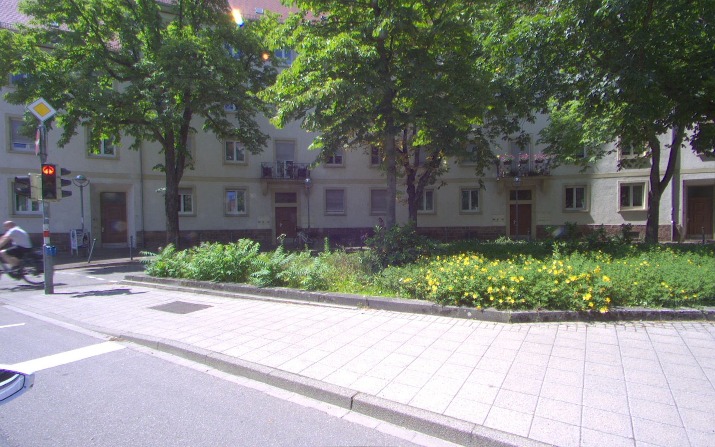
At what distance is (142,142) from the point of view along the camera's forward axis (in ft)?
57.0

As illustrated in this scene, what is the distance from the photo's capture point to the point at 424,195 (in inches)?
970

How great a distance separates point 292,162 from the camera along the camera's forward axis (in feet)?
78.2

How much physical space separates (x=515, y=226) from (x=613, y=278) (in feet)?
65.3

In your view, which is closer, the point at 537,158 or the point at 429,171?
the point at 429,171

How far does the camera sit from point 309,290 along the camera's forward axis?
7.00 m

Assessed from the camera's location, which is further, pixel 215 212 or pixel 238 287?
pixel 215 212

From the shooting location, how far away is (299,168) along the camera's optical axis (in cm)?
2338

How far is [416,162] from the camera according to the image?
20472mm

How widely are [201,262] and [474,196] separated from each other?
1976 centimetres

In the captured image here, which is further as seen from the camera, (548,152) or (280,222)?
(280,222)

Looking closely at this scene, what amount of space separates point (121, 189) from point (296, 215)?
991 centimetres

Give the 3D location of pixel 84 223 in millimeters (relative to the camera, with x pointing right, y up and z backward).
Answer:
(-12985, 304, -17379)

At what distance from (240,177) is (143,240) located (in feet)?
20.9

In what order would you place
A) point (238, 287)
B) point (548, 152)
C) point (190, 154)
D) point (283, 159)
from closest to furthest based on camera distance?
point (238, 287) → point (190, 154) → point (548, 152) → point (283, 159)

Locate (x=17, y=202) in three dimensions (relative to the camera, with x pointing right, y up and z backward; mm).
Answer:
(-16753, 1293, -17997)

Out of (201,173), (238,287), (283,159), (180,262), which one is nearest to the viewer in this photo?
(238,287)

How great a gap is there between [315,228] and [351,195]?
10.5 ft

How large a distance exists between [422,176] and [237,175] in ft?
36.9

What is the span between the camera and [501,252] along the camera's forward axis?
884cm

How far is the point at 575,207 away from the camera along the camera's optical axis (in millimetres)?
23046

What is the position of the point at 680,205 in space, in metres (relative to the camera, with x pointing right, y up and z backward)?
(18.56, 1.35, -21.00)

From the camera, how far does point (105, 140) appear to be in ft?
65.1
